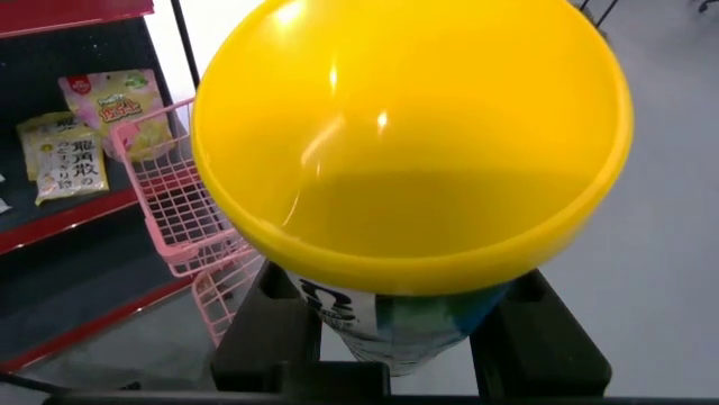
(1) Camera distance of the spot at pixel (75, 277)?
Solution: 103.7cm
(2) Camera distance of the spot at pixel (52, 80)?
Solution: 82.3cm
(3) Camera distance of the spot at pixel (680, 257)?
Solution: 150.9cm
(4) Camera distance of the spot at pixel (680, 138)?
Solution: 196.0cm
(5) Camera distance of the spot at pixel (205, 352)?
Solution: 107.4cm
(6) Camera distance of the spot at pixel (53, 331)?
Solution: 97.3cm
(7) distance from camera to the spot at pixel (183, 285)?
Solution: 110.2cm
